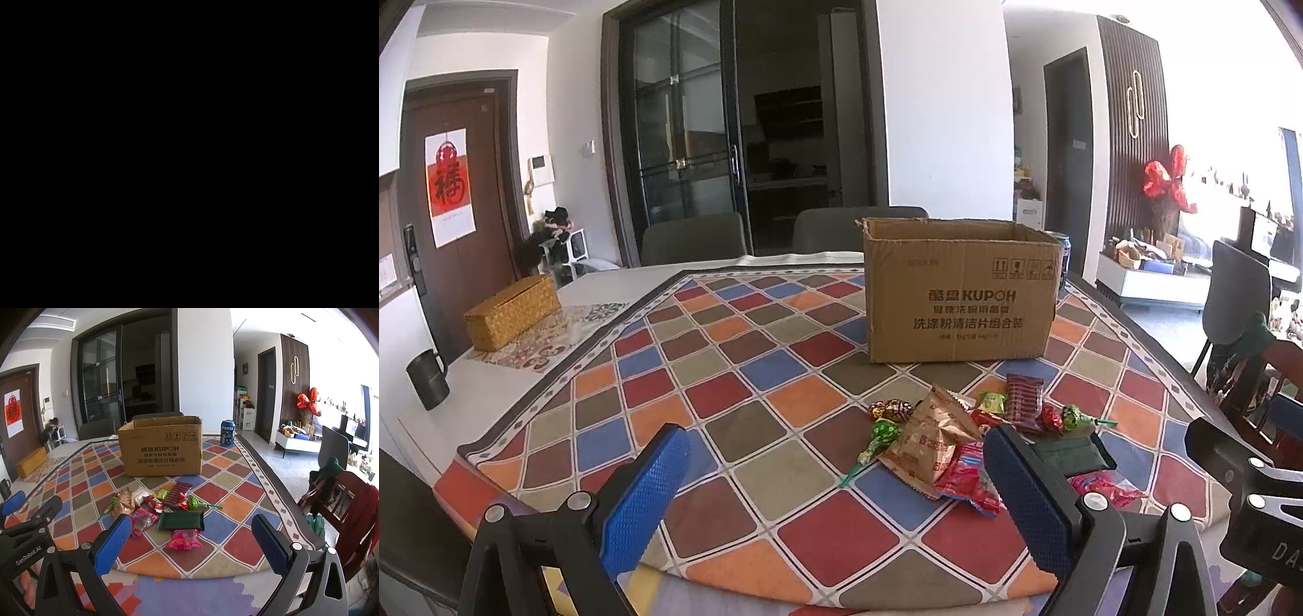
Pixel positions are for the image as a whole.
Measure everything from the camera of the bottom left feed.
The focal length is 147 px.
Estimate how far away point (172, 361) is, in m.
1.222
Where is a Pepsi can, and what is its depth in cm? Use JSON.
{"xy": [227, 432], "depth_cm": 59.4}
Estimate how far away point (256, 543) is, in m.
0.222
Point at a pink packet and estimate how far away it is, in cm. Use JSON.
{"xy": [185, 539], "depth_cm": 20.8}
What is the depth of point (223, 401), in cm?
145.0
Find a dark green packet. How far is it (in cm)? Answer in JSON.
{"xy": [181, 521], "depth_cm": 27.3}
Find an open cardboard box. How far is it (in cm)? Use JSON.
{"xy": [161, 448], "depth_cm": 37.5}
